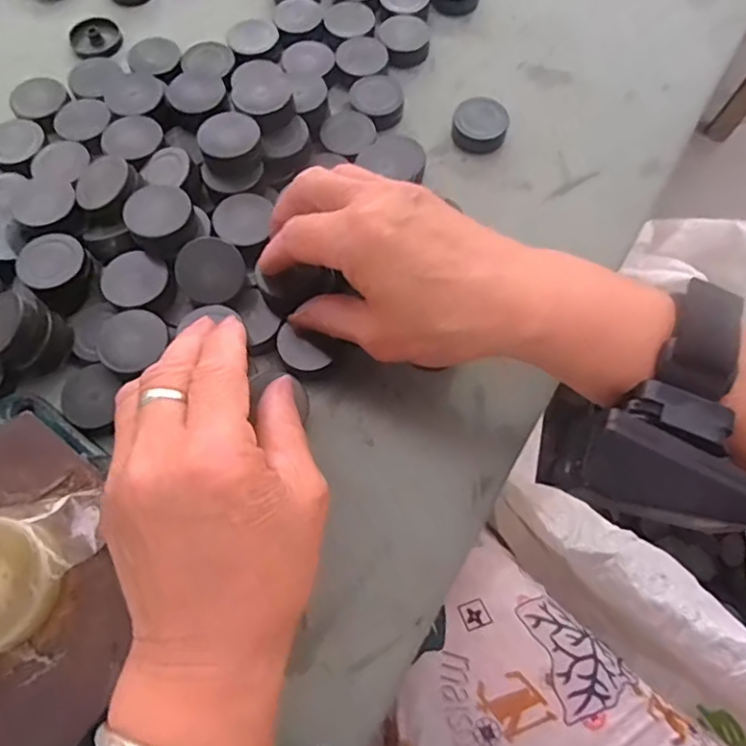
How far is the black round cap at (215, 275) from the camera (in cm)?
28.2
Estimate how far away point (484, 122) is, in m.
0.34
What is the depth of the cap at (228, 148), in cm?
30.5
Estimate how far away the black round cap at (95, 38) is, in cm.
37.1
